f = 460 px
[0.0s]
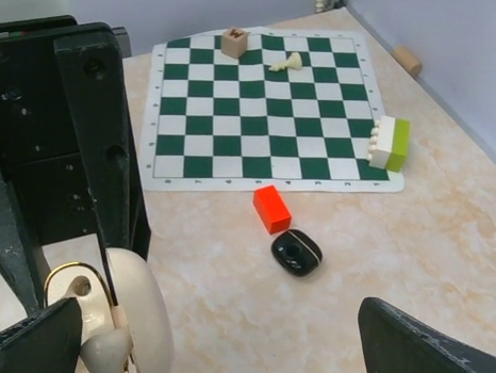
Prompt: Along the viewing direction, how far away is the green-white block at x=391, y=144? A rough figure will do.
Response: The camera is separated from the green-white block at x=391, y=144 by 57 cm.

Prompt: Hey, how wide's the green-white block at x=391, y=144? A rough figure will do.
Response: The true width of the green-white block at x=391, y=144 is 5 cm.

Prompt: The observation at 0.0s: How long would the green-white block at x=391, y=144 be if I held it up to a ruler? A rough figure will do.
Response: The longest measurement of the green-white block at x=391, y=144 is around 7 cm.

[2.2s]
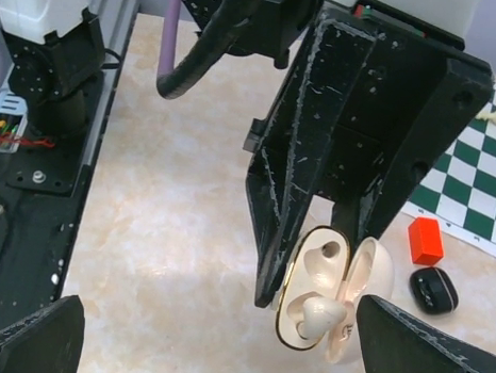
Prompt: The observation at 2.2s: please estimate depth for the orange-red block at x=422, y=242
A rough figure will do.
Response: In camera coordinates, the orange-red block at x=422, y=242 has a depth of 51 cm.

